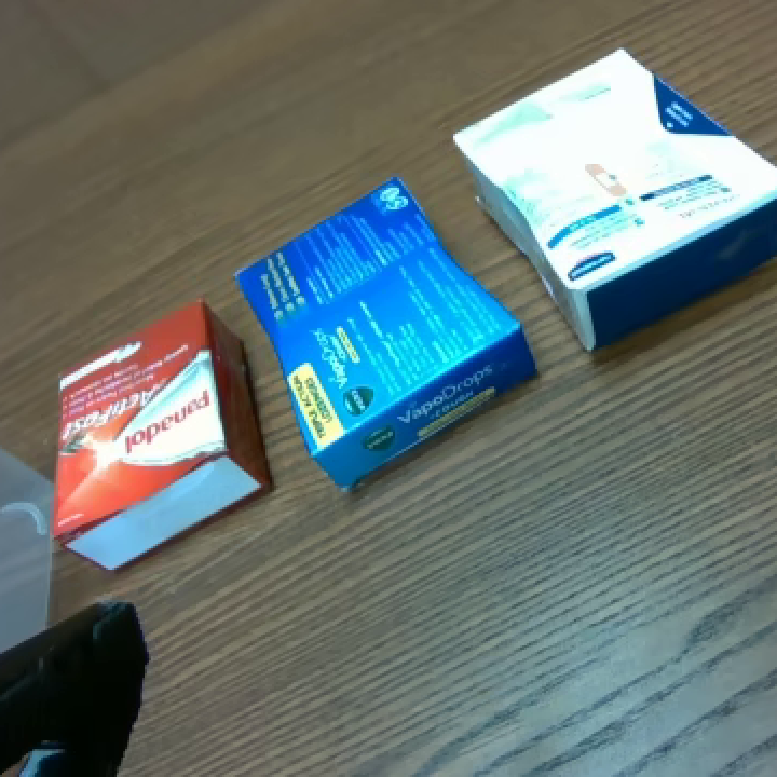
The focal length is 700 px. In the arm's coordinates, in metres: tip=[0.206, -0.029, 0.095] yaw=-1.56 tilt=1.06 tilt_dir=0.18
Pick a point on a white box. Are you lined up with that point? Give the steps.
White box: pixel (624, 191)
Where the gripper would land if lowered vertically: (589, 751)
Gap right in the picture ≈ 0.034 m
Gap up in the picture ≈ 0.164 m
Picture right, in the arm's axes = (cos(yaw), sin(yaw)) = (cos(-1.56), sin(-1.56)) = (0.011, -1.000)
Picture up, in the arm's axes = (-sin(yaw), cos(yaw)) = (1.000, 0.011)
Move = gap right × picture right + gap up × picture up = 0.034 × (0.011, -1.000) + 0.164 × (1.000, 0.011) = (0.164, -0.032) m
Goal = tip + move = (0.206, -0.029) + (0.164, -0.032) = (0.370, -0.061) m
Length of the move = √(0.164² + (-0.032)²) = 0.167 m
Lined up (within 0.02 m)? 0.167 ≥ 0.02, so no
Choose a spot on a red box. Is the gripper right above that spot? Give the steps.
Red box: pixel (152, 434)
Where the gripper would land if lowered vertically: (589, 751)
Gap right in the picture ≈ -0.145 m
Gap up in the picture ≈ 0.105 m
Picture right, in the arm's axes = (cos(yaw), sin(yaw)) = (cos(-1.56), sin(-1.56)) = (0.011, -1.000)
Picture up, in the arm's axes = (-sin(yaw), cos(yaw)) = (1.000, 0.011)
Move = gap right × picture right + gap up × picture up = -0.145 × (0.011, -1.000) + 0.105 × (1.000, 0.011) = (0.103, 0.146) m
Goal = tip + move = (0.206, -0.029) + (0.103, 0.146) = (0.309, 0.117) m
Length of the move = √(0.103² + 0.146²) = 0.179 m
Lined up (within 0.02 m)? 0.179 ≥ 0.02, so no
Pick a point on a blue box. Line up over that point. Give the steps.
Blue box: pixel (389, 331)
Where the gripper would land if lowered vertically: (589, 751)
Gap right in the picture ≈ -0.053 m
Gap up in the picture ≈ 0.131 m
Picture right, in the arm's axes = (cos(yaw), sin(yaw)) = (cos(-1.56), sin(-1.56)) = (0.011, -1.000)
Picture up, in the arm's axes = (-sin(yaw), cos(yaw)) = (1.000, 0.011)
Move = gap right × picture right + gap up × picture up = -0.053 × (0.011, -1.000) + 0.131 × (1.000, 0.011) = (0.130, 0.054) m
Goal = tip + move = (0.206, -0.029) + (0.130, 0.054) = (0.336, 0.025) m
Length of the move = √(0.130² + 0.054²) = 0.141 m
Lined up already (within 0.02 m)? 0.141 ≥ 0.02, so no
